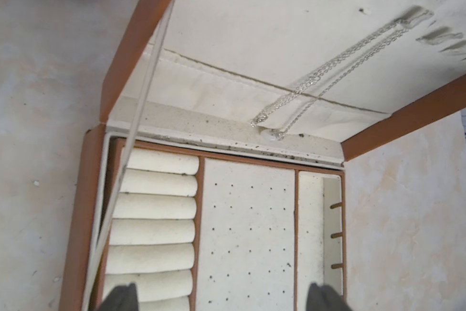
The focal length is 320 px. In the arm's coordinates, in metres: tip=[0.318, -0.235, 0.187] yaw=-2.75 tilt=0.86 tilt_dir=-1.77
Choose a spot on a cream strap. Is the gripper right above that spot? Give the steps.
Cream strap: at (417, 16)
Going straight down, the gripper lands at: (112, 239)
Error right in the picture ~ 0.107 m
Error up in the picture ~ 0.103 m
Picture right, in the arm's axes = (cos(yaw), sin(yaw)) = (cos(-2.75), sin(-2.75)) = (-0.924, -0.382)
Picture up, in the arm's axes = (-sin(yaw), cos(yaw)) = (0.382, -0.924)
Move = error right * picture right + error up * picture up = 0.107 * (-0.924, -0.382) + 0.103 * (0.382, -0.924) = (-0.060, -0.136) m
New position = tip + move = (0.318, -0.235) + (-0.060, -0.136) = (0.258, -0.371) m
Length of the move = sqrt((-0.060)**2 + (-0.136)**2) = 0.149 m
Lined up (within 0.02 m)? 0.149 >= 0.02, so no
